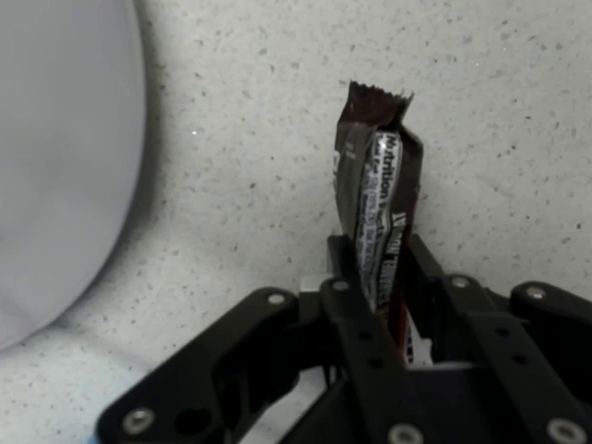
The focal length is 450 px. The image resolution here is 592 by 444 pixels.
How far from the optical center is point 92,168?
0.171 m

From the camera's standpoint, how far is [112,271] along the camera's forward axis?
19.7 centimetres

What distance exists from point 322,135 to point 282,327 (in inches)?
3.29

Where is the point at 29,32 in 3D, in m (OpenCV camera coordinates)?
(-0.094, -0.067, 0.157)

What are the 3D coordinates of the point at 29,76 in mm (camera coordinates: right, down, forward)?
(-97, -53, 163)

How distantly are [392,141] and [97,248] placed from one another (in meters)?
0.124

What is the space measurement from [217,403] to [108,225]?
114 mm

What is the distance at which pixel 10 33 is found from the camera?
0.517ft

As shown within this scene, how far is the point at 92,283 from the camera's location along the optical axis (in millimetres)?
200

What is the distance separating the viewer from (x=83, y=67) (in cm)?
15.8

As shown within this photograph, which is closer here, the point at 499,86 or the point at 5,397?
the point at 499,86

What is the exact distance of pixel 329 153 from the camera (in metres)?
0.175

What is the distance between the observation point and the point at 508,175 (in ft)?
0.580

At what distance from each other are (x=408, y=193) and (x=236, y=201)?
0.074 m

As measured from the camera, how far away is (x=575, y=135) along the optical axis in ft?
0.558

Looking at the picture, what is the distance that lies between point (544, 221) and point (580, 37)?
6.9 cm

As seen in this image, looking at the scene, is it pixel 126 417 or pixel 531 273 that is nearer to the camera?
pixel 126 417

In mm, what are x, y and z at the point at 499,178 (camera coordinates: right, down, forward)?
(80, -17, 177)

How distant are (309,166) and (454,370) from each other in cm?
10.2

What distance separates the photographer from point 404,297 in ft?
0.512

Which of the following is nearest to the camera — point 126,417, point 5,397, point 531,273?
point 126,417

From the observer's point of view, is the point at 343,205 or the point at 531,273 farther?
the point at 531,273

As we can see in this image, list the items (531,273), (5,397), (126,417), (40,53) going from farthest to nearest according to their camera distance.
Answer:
1. (5,397)
2. (531,273)
3. (40,53)
4. (126,417)
